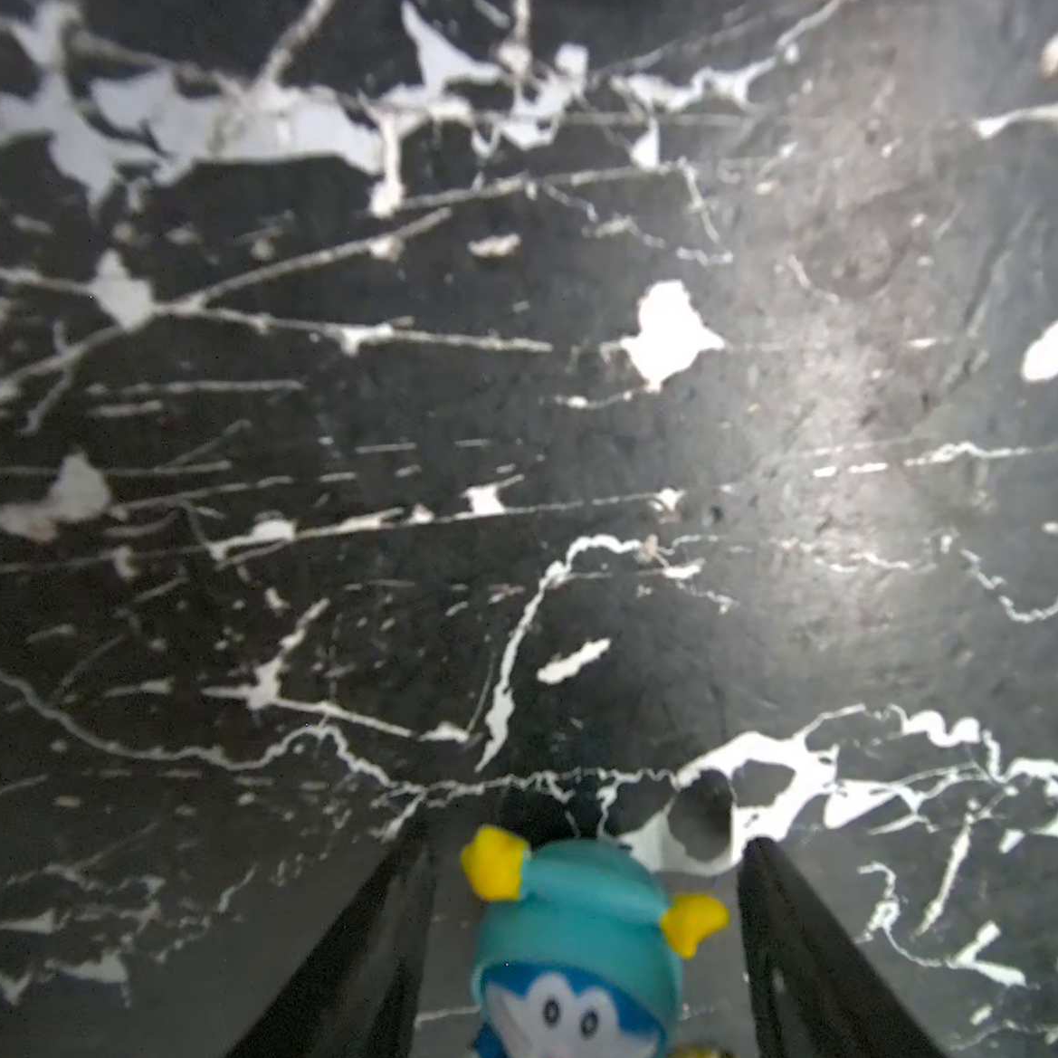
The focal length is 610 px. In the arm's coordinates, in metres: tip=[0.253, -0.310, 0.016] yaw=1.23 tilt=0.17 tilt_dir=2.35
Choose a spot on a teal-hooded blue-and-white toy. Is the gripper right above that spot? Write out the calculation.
Teal-hooded blue-and-white toy: pixel (588, 940)
Going straight down, the gripper lands at: (592, 870)
Gap right in the image ≈ -0.002 m
Gap up in the image ≈ 0.007 m, ignoring height (the point only appears below the landing spot because of the viewpoint)
Image right, in the arm's axes = (cos(yaw), sin(yaw)) = (cos(1.23), sin(1.23)) = (0.334, 0.942)
Image up, in the arm's axes = (-sin(yaw), cos(yaw)) = (-0.942, 0.334)
Move = gap right × image right + gap up × image up = -0.002 × (0.334, 0.942) + 0.007 × (-0.942, 0.334) = (-0.007, 0.000) m
New position = tip + move = (0.253, -0.310) + (-0.007, 0.000) = (0.246, -0.310) m
Distance to move = √((-0.007)² + 0.000²) = 0.007 m
Lined up (within 0.02 m)? 0.007 < 0.02, so yes
